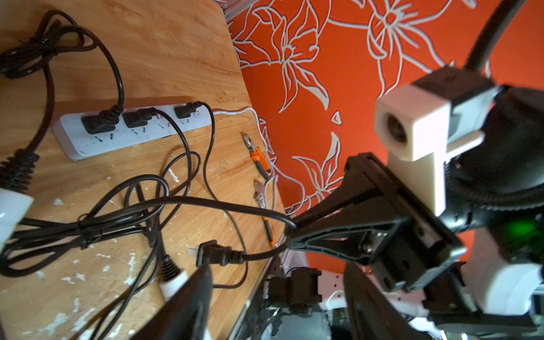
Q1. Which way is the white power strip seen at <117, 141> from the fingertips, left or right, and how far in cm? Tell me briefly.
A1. Maybe 19.4 centimetres left.

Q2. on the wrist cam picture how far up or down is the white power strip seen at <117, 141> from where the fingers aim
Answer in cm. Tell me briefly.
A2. I'd say 0.6 centimetres up.

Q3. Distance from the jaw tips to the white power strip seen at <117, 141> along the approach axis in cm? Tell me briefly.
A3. I'd say 15.9 centimetres.

